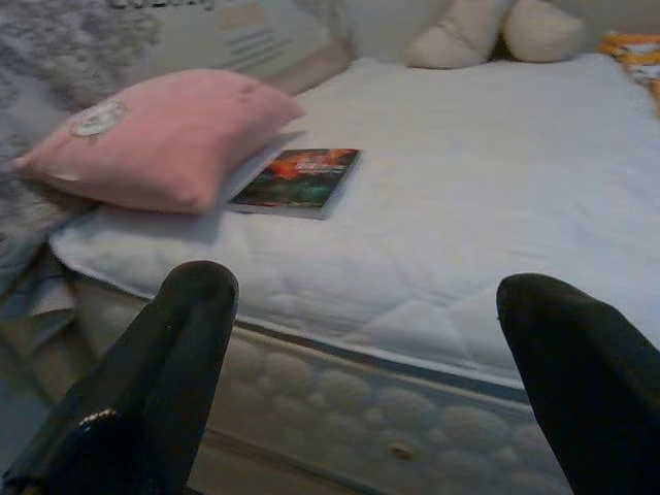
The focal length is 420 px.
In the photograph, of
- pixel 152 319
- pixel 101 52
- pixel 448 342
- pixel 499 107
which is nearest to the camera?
pixel 152 319

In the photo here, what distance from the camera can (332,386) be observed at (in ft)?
1.54

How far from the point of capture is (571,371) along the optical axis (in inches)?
2.98

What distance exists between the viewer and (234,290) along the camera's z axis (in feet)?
0.33

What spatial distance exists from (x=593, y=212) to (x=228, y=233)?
434 mm

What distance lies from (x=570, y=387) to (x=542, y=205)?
47.6cm

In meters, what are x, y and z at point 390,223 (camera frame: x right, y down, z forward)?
(0.069, -0.032, 0.508)

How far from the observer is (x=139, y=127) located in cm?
54.4

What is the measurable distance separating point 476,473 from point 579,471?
42.4 cm

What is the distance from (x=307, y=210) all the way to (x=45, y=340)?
1.519 ft

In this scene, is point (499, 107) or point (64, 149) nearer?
point (64, 149)

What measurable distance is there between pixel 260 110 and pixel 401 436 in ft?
1.69

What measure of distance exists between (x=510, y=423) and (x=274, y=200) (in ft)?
1.23

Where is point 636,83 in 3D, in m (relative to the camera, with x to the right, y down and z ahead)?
(0.641, -0.352, 0.887)

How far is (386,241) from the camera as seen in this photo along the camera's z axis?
18.92 inches

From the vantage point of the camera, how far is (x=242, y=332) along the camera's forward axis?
19.68 inches

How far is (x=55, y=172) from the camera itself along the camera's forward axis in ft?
1.77

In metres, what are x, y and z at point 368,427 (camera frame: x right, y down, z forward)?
(0.041, 0.199, 0.474)

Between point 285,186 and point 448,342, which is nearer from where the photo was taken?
point 448,342

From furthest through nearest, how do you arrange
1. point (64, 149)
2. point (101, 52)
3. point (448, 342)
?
point (101, 52), point (64, 149), point (448, 342)

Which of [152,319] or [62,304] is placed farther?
[62,304]

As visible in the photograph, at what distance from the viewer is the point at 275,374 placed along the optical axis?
0.50m

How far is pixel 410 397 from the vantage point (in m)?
0.43
